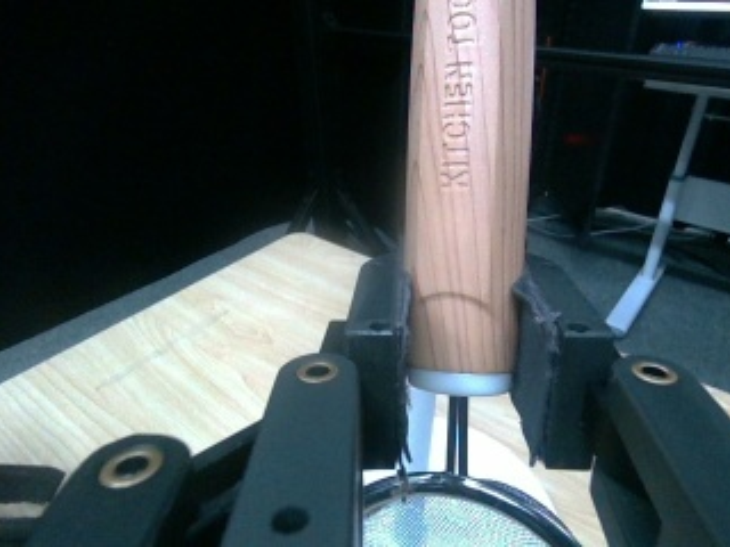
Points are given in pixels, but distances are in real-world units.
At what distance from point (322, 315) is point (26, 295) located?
998 mm

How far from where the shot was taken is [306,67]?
124.7cm

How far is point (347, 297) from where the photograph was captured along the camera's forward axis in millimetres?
587

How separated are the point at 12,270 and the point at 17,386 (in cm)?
83.4

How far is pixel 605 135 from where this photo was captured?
1453mm

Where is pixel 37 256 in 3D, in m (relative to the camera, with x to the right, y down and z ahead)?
(-0.749, -0.040, 1.204)

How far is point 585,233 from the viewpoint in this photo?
1.710 meters

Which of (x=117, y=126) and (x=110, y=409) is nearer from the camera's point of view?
(x=110, y=409)

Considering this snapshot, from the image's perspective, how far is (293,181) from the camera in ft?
5.911

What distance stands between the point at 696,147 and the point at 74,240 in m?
1.649

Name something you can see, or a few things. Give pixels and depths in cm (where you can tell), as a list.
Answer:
- handle (471, 172): 8.8 cm
- mesh ring (450, 513)

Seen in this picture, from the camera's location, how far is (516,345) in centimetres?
9.3

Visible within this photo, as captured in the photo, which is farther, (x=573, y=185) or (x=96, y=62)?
(x=573, y=185)

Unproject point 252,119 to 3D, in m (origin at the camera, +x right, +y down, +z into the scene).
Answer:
(-0.334, -0.462, 1.517)

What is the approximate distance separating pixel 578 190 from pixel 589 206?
10.0 centimetres

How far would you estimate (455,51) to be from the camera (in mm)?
87

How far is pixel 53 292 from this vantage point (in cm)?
127.7

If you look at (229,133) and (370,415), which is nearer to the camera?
(370,415)
